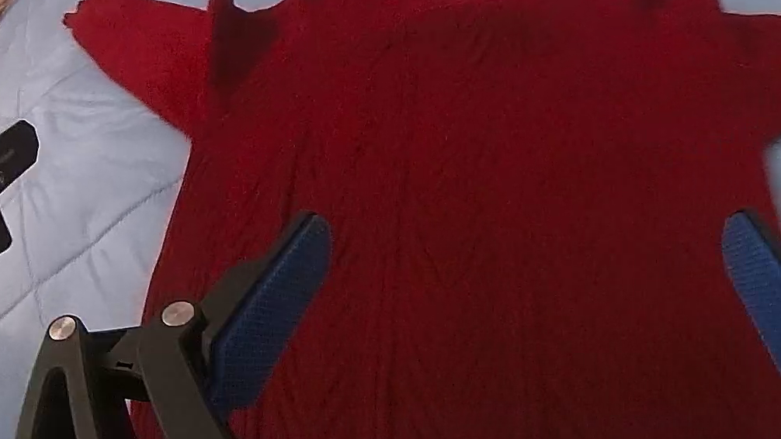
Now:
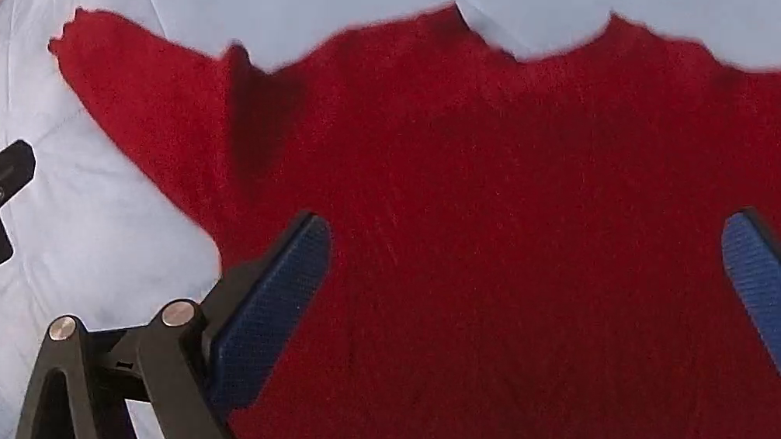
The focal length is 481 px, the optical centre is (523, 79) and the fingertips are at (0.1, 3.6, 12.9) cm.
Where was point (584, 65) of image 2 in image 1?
out of view
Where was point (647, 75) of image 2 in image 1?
out of view
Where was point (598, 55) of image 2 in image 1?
out of view
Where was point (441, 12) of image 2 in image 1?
out of view
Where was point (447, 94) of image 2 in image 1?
[398, 20]
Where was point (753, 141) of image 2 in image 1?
[672, 45]
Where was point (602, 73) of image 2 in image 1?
out of view
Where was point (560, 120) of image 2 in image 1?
[497, 36]
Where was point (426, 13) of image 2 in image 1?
out of view
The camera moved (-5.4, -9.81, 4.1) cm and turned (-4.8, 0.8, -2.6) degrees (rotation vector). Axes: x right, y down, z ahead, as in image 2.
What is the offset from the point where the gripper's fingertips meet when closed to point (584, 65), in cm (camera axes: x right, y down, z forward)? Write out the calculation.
Same point in image 1: out of view, so can't triangulate
Depth ≈ 35.3 cm
Right of the camera = (x - centre x) · depth / focal length = (584 - 523) · 35.3 / 481 = 4.5 cm
Down from the camera = (y - centre y) · depth / focal length = (65 - 79) · 35.3 / 481 = -1.0 cm
From the fingertips = (right, down, depth) - fingertips = (4.5, -1.0, 35.3) - (0.1, 3.6, 12.9) = (4.4, -4.6, 22.4) cm
Between the fingers? no
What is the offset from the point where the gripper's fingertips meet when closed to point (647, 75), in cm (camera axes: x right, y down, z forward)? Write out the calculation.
Same point in image 1: out of view, so can't triangulate
Depth ≈ 35.3 cm
Right of the camera ≈ 9.3 cm
Down from the camera ≈ -0.3 cm
From the fingertips = (right, down, depth) - fingertips = (9.3, -0.3, 35.3) - (0.1, 3.6, 12.9) = (9.2, -3.9, 22.4) cm
Between the fingers? no
